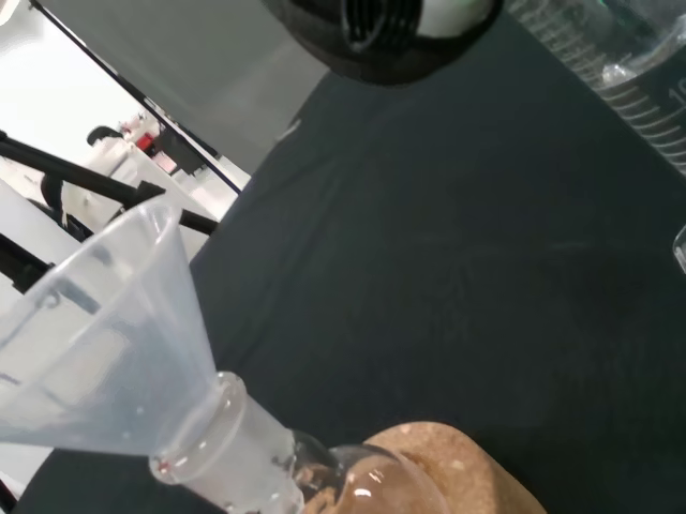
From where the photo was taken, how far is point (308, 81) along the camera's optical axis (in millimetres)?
1478

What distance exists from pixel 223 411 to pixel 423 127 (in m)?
0.354

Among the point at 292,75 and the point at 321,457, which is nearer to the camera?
the point at 321,457

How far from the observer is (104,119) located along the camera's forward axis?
14.889 feet

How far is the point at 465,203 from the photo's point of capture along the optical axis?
33.2 cm

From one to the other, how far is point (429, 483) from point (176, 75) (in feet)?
4.955

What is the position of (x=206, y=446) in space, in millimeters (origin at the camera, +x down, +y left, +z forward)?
(39, 28, 135)

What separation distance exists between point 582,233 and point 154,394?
0.180 meters

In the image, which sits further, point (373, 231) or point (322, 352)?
point (373, 231)

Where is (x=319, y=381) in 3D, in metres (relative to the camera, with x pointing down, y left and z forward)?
(0.059, 0.012, 0.311)

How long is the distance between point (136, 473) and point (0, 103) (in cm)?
435.8

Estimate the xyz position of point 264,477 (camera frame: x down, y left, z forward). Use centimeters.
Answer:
(4.8, 1.8, 14.4)

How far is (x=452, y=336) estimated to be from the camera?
0.854 feet

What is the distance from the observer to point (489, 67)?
0.450 metres

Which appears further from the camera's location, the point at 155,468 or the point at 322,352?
the point at 322,352

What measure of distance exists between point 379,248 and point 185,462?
0.244 meters

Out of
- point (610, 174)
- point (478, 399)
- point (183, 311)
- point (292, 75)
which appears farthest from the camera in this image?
point (292, 75)

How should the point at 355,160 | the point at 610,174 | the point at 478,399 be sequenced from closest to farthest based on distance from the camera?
1. the point at 478,399
2. the point at 610,174
3. the point at 355,160

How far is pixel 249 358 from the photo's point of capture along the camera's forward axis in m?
0.391

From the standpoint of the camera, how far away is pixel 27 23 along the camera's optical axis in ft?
13.719

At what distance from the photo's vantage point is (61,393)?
10.6 cm

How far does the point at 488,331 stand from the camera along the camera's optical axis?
24.6cm

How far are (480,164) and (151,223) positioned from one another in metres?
0.242
